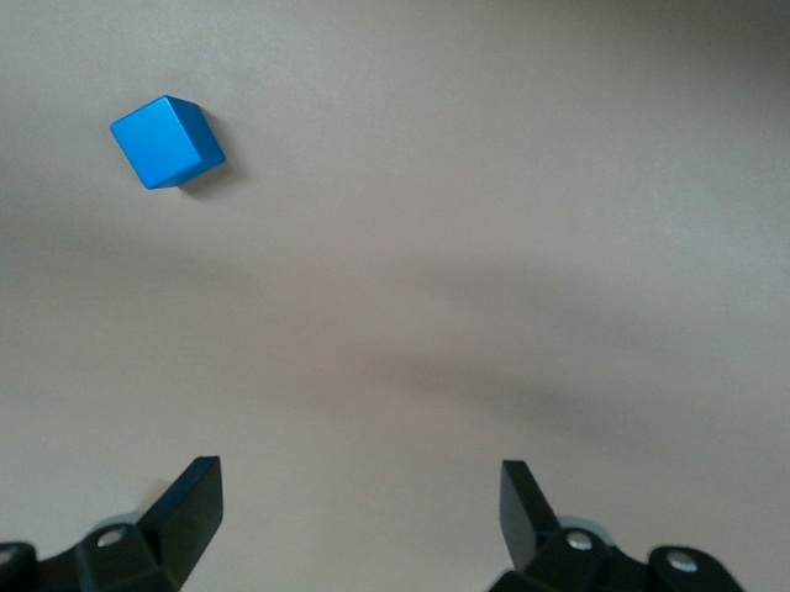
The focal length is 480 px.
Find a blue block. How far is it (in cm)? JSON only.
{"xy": [166, 138], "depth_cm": 33.6}
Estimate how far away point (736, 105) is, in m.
0.379
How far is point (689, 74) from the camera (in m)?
0.373
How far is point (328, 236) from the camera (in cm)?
40.5
